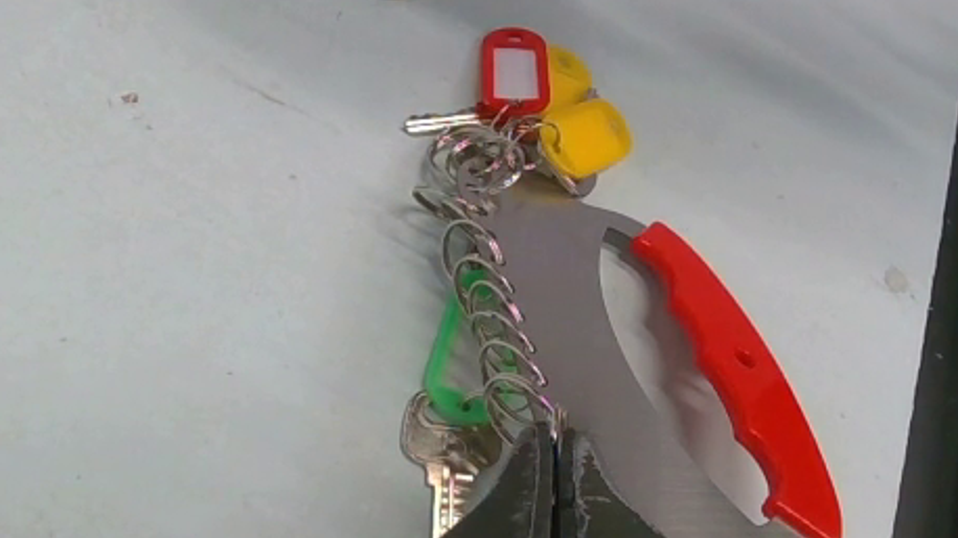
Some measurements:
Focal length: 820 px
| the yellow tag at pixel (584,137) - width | 0.024 m |
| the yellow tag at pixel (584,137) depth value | 0.259 m |
